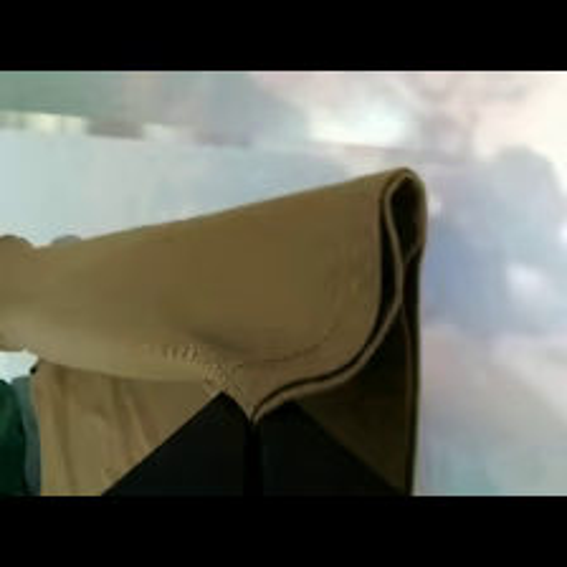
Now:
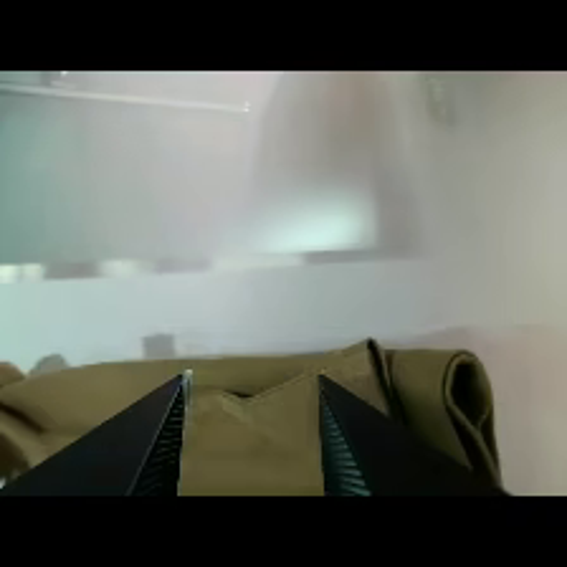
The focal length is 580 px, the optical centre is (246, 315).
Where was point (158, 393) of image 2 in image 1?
on the gripper
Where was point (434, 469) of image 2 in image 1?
on the gripper
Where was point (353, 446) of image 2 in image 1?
on the gripper
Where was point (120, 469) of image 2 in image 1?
on the gripper
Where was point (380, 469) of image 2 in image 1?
on the gripper
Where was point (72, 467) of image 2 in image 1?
on the gripper
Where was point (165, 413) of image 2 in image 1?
on the gripper
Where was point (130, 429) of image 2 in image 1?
on the gripper
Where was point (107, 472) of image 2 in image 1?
on the gripper
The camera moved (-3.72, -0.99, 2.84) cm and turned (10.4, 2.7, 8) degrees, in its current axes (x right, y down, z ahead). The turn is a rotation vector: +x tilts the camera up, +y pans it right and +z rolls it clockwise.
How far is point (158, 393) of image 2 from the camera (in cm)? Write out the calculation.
In image 1: it moves with the camera, so can't triangulate
Estimated depth ≈ 17.6 cm
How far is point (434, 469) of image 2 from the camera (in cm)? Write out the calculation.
In image 1: it moves with the camera, so can't triangulate
Estimated depth ≈ 13.0 cm
